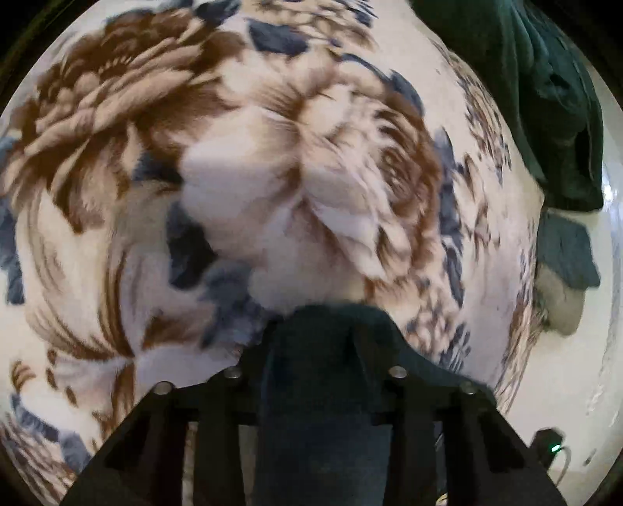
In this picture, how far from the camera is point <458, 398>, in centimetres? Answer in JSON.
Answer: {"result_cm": 5.9}
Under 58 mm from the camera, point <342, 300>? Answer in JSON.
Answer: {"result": false}
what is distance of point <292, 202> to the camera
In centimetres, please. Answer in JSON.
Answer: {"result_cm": 11.7}
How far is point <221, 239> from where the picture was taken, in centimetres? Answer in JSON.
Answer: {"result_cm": 10.2}
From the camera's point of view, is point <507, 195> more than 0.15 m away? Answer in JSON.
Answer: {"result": true}
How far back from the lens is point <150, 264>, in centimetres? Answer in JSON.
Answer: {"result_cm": 8.6}
